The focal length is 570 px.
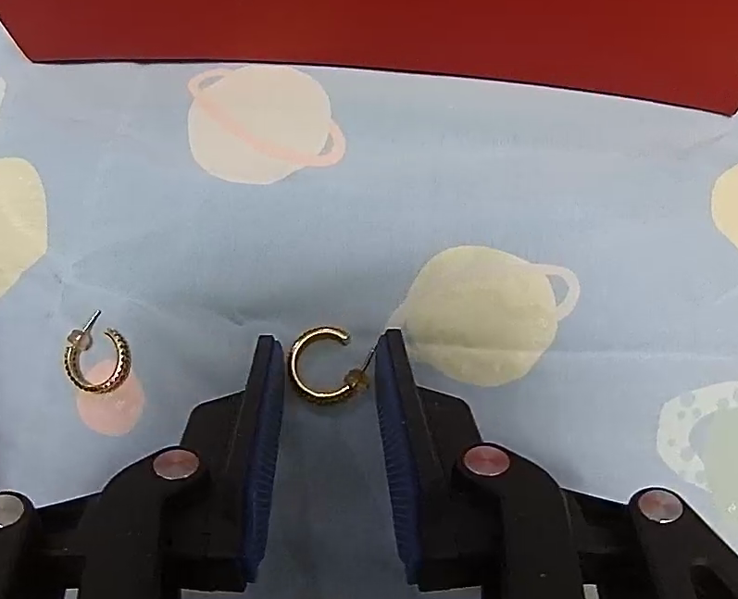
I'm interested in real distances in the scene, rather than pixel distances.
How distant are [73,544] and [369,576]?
0.222 feet

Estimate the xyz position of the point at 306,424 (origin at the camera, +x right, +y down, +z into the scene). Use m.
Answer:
(-0.014, 0.028, 0.127)

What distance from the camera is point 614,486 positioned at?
118 millimetres

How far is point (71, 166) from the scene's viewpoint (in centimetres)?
15.3

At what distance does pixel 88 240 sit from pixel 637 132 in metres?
0.16

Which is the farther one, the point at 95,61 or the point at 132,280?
the point at 95,61

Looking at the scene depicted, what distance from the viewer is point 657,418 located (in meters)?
0.12

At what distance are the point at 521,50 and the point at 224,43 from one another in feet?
0.28

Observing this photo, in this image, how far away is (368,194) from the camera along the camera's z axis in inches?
5.66

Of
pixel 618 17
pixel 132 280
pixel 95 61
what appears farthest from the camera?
pixel 95 61

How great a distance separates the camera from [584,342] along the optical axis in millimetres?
128

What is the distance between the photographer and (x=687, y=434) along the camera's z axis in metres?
0.12

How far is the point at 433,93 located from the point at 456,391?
0.08 metres

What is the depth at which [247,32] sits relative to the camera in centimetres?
14.6

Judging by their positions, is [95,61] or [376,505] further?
[95,61]

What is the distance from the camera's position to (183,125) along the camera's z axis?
15.4cm

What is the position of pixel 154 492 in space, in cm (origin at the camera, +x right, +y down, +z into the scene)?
(-3.0, 2.8, 7.4)

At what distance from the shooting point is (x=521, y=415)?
12.5 cm

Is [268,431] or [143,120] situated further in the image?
[143,120]

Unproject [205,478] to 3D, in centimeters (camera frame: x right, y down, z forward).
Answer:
(-2.4, 2.7, 8.0)

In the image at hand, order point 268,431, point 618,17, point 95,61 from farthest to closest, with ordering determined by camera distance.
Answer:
point 95,61
point 618,17
point 268,431

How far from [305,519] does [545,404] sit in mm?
59

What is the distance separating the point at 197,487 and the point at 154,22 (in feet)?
0.43
